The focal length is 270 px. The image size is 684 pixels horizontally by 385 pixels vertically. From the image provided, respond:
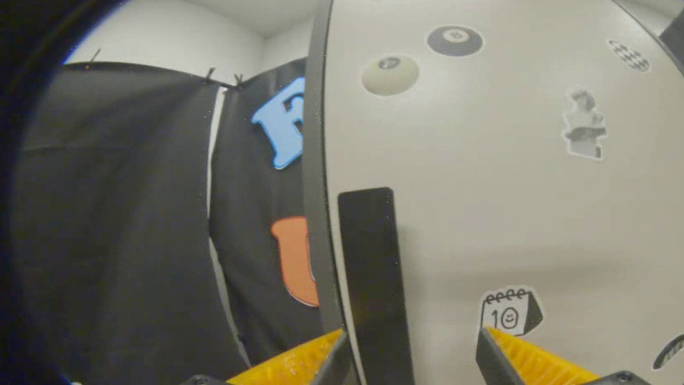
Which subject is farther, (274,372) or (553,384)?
(274,372)

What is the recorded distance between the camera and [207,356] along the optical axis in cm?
61.1

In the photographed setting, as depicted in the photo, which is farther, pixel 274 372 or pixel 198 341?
pixel 198 341

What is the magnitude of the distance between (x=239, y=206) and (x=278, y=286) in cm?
26.3

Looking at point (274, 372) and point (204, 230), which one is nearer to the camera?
point (274, 372)

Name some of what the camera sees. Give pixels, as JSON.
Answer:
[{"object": "shoe cabinet door", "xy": [530, 199]}, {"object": "black vertical handle strip", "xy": [375, 291]}]

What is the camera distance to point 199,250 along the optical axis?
0.735m

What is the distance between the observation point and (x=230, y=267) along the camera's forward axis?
2.283 ft

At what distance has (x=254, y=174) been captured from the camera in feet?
2.332

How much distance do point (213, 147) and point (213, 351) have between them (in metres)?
0.735

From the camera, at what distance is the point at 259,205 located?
2.258ft

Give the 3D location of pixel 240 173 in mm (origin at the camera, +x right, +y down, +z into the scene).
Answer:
(-290, -69, 724)

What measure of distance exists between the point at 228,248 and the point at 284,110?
458 millimetres

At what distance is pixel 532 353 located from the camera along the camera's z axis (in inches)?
2.98

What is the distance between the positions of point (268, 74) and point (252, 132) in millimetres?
230

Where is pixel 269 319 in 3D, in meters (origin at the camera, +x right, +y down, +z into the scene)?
(-0.214, 0.373, 0.629)

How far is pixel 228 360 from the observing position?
657 millimetres

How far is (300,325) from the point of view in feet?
1.983
